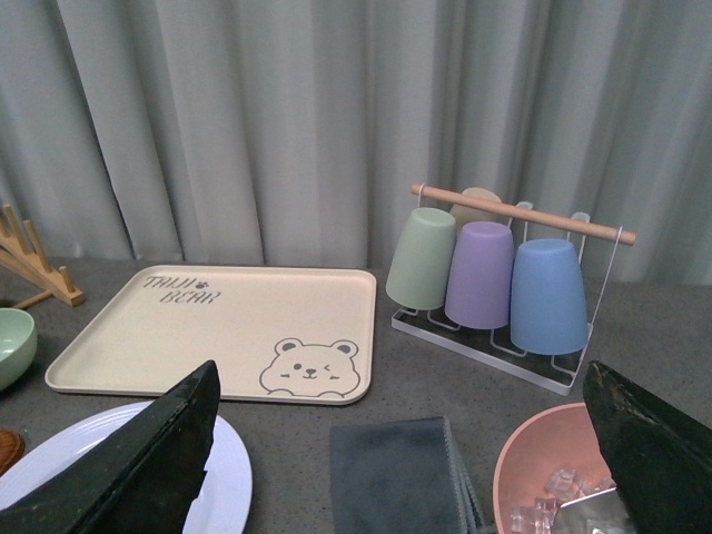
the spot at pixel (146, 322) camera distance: 622 mm
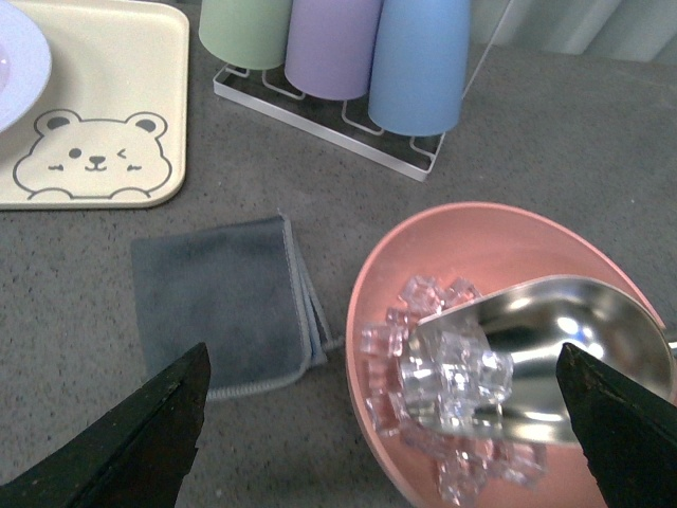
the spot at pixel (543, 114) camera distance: 508 mm
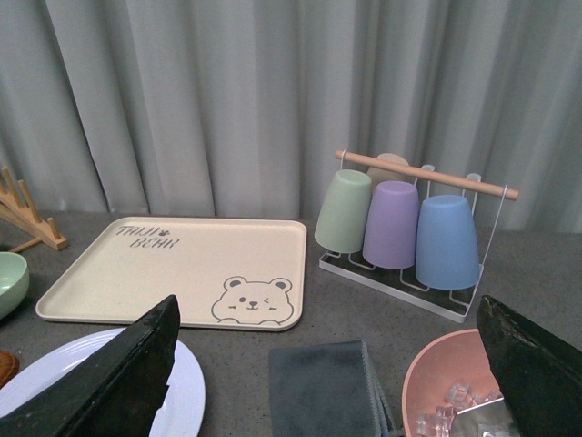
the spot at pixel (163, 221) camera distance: 735 mm
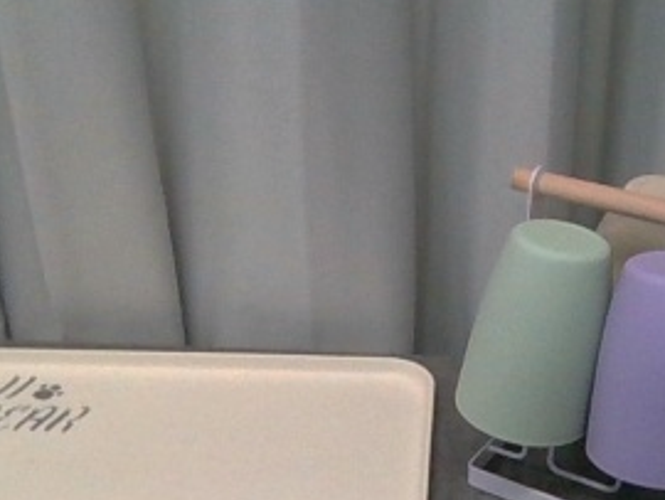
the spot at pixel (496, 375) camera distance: 522 mm
